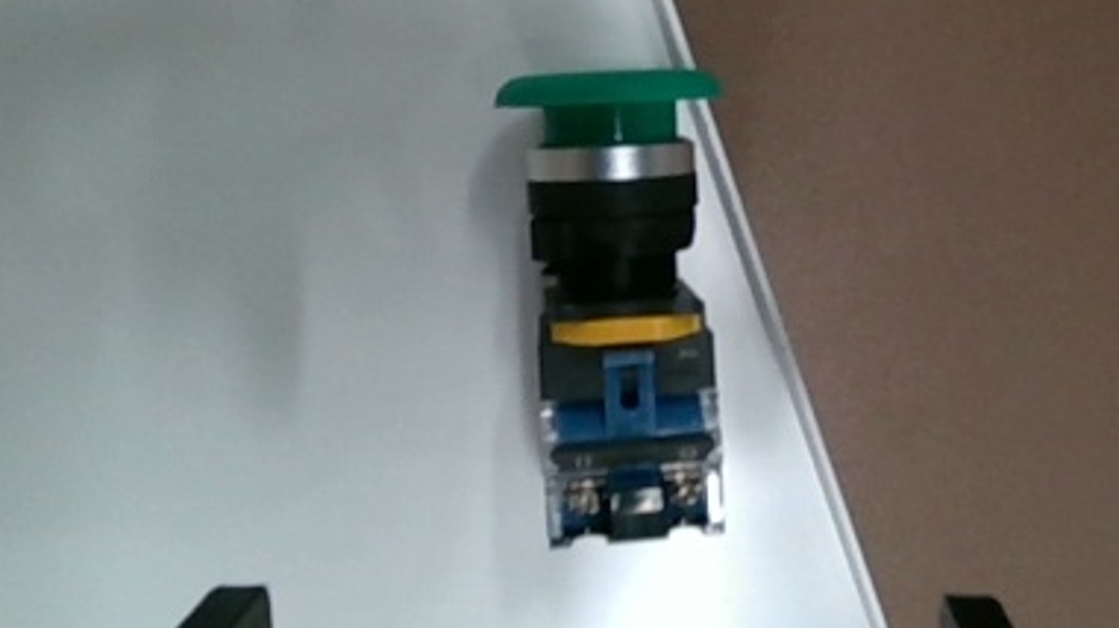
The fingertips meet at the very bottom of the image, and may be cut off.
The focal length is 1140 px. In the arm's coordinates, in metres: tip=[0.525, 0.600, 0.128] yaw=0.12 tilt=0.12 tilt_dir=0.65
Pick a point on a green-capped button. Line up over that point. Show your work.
Green-capped button: at (615, 294)
Going straight down, the gripper lands at: (609, 551)
Gap right in the picture ≈ 0.001 m
Gap up in the picture ≈ 0.044 m
Picture right, in the arm's axes = (cos(yaw), sin(yaw)) = (cos(0.12), sin(0.12)) = (0.993, 0.120)
Picture up, in the arm's axes = (-sin(yaw), cos(yaw)) = (-0.120, 0.993)
Move = gap right * picture right + gap up * picture up = 0.001 * (0.993, 0.120) + 0.044 * (-0.120, 0.993) = (-0.004, 0.044) m
New position = tip + move = (0.525, 0.600) + (-0.004, 0.044) = (0.521, 0.644) m
Distance to move = sqrt((-0.004)^2 + 0.044^2) = 0.044 m
Lined up already (within 0.02 m)? 0.044 >= 0.02, so no
